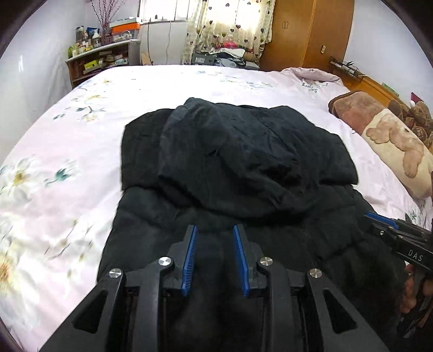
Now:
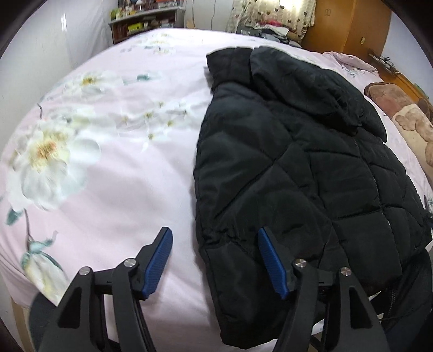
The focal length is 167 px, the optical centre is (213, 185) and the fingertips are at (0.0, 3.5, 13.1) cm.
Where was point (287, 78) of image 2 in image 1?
[211, 160]
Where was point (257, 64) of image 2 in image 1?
[165, 153]
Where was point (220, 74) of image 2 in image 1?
[125, 173]
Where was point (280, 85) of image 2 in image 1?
[195, 184]
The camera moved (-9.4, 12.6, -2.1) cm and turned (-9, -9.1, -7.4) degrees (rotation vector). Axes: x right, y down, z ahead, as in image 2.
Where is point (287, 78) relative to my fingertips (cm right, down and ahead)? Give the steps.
Match in image 1: (211, 160)
Lens distortion: too large to triangulate
Estimated depth ≈ 22.1 cm
Right of the camera ≈ 12.7 cm
Down from the camera ≈ -18.4 cm
Offset = (right, down, depth) − fingertips = (12.7, -18.4, 22.1) − (0.0, 3.5, 13.1) = (12.7, -21.9, 9.0) cm
Between the fingers? no
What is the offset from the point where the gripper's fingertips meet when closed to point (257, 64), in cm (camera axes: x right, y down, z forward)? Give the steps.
Match in image 1: (165, 153)
Lens distortion: too large to triangulate
Estimated depth ≈ 21.9 cm
Right of the camera ≈ 7.3 cm
Down from the camera ≈ -20.5 cm
Offset = (right, down, depth) − fingertips = (7.3, -20.5, 21.9) − (0.0, 3.5, 13.1) = (7.3, -24.0, 8.8) cm
Between the fingers? no
